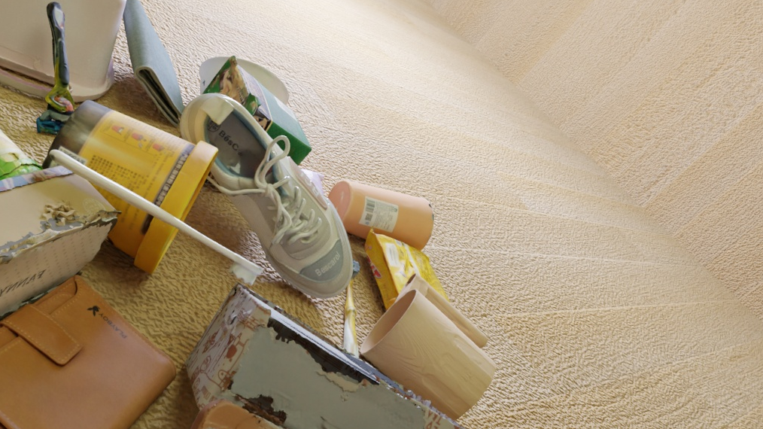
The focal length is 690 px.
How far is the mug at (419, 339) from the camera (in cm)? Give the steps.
Edge pixels: (385, 311), (485, 390)
Actual span ≈ 12.7 cm
Span in the image = √((485 − 385)² + (390 − 311)²) = 127 px
Distance from the camera = focal length × actual span / span in the image = 690 × 12.7 / 127 = 69.0 cm
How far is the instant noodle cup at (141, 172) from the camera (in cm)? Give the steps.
Edge pixels: (51, 144), (188, 213)
Actual span ≈ 12.7 cm
Span in the image = √((188 − 51)² + (213 − 144)²) = 153 px
Distance from the camera = focal length × actual span / span in the image = 690 × 12.7 / 153 = 57.3 cm
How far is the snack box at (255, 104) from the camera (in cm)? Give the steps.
Edge pixels: (201, 64), (310, 146)
Actual span ≈ 15.2 cm
Span in the image = √((310 − 201)² + (146 − 64)²) = 136 px
Distance from the camera = focal length × actual span / span in the image = 690 × 15.2 / 136 = 77.1 cm
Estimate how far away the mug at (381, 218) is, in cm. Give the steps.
Edge pixels: (329, 198), (433, 223)
Actual span ≈ 13.4 cm
Span in the image = √((433 − 329)² + (223 − 198)²) = 107 px
Distance from the camera = focal length × actual span / span in the image = 690 × 13.4 / 107 = 86.4 cm
